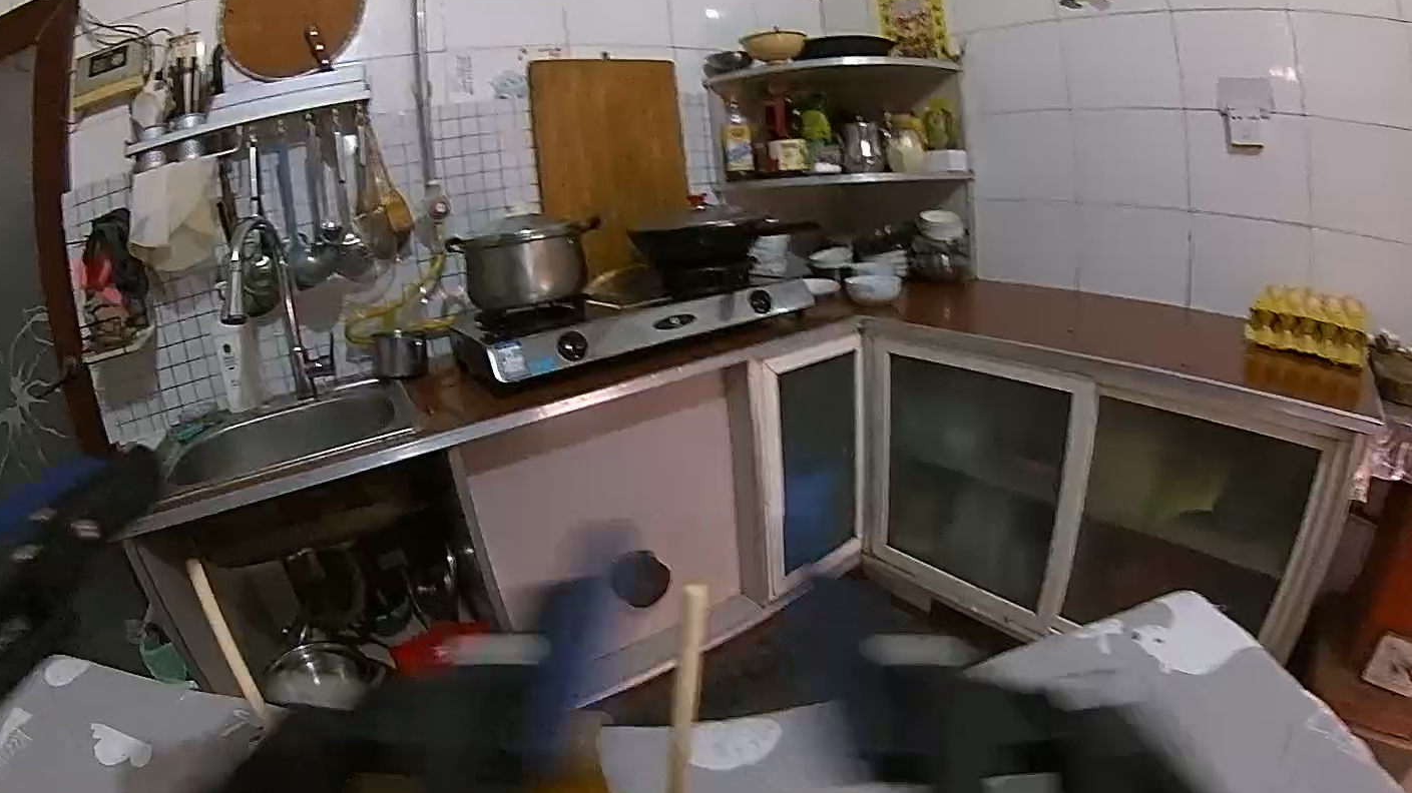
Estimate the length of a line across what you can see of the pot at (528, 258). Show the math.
Real size ~ 17.4 cm
Edges: (519, 215), (537, 305)
Apparent size = sqrt((537 - 519)**2 + (305 - 215)**2) = 92 px
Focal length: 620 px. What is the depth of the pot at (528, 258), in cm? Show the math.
Distance = focal length * real size / apparent size = 620 * 17.4 / 92 = 117.3 cm
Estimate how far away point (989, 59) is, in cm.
144.0
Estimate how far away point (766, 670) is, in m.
1.269
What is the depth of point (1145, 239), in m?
1.226
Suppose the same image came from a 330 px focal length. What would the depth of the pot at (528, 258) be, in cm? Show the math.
Distance = focal length * real size / apparent size = 330 * 17.4 / 92 = 62.4 cm
